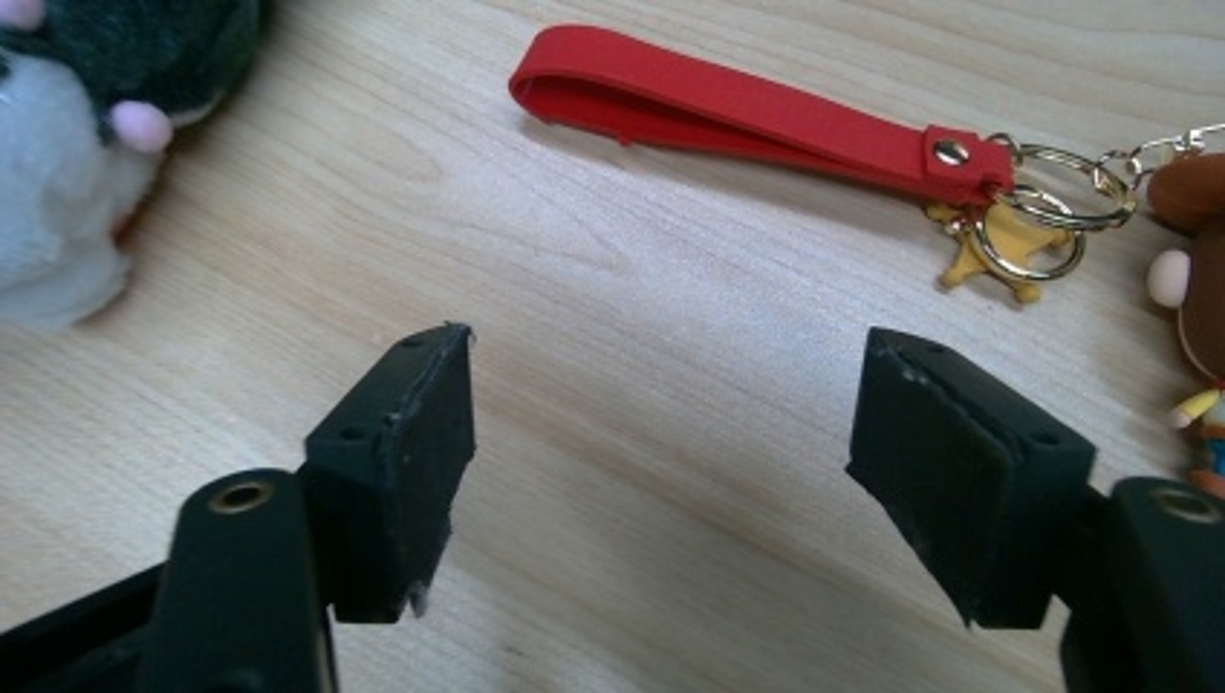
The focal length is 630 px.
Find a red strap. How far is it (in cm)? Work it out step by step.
Location: (602, 82)
Edge pixels: (525, 61), (990, 191)
Span in the image = sqrt((990 - 525)**2 + (191 - 61)**2) = 483 px
Actual span ~ 10.3 cm
Depth = focal length * actual span / span in the image = 630 * 10.3 / 483 = 13.4 cm
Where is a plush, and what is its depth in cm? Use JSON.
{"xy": [119, 67], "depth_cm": 12.2}
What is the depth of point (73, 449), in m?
0.131
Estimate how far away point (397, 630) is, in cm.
12.1
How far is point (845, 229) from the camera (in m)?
0.142
